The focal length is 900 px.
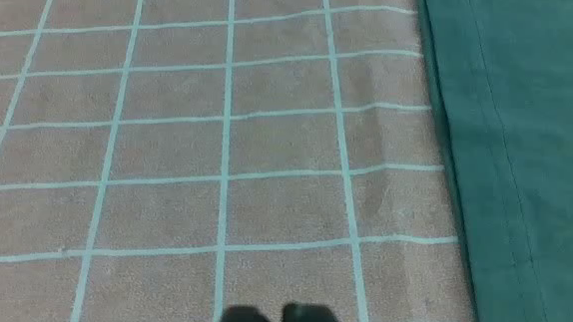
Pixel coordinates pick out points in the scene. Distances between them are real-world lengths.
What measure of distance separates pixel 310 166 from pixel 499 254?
3.15 inches

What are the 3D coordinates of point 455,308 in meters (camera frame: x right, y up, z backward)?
(0.054, -0.047, -0.293)

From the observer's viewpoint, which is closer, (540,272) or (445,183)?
(540,272)

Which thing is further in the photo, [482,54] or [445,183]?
[482,54]

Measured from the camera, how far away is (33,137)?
0.372 m

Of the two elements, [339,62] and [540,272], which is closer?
[540,272]

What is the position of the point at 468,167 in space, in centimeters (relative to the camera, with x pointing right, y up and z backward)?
(6.9, -0.3, -34.4)

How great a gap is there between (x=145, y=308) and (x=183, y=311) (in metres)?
0.013

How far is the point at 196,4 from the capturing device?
45.2 cm

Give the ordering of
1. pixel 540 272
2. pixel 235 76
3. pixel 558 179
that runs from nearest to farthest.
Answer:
pixel 540 272
pixel 558 179
pixel 235 76

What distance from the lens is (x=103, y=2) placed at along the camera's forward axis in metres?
0.457

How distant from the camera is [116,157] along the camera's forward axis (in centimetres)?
35.9

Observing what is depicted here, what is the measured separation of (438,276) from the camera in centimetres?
30.3

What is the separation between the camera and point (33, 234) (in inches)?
12.84

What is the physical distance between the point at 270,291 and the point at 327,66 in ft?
0.448

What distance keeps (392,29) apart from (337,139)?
0.087 m

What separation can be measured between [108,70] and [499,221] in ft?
0.622

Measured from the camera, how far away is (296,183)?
1.122 ft

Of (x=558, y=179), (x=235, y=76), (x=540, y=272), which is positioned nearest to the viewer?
(x=540, y=272)

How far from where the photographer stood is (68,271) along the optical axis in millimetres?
311

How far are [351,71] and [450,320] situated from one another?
0.473 ft

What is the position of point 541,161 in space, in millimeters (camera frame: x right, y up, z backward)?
(97, 0, -346)

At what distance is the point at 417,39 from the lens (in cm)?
41.6
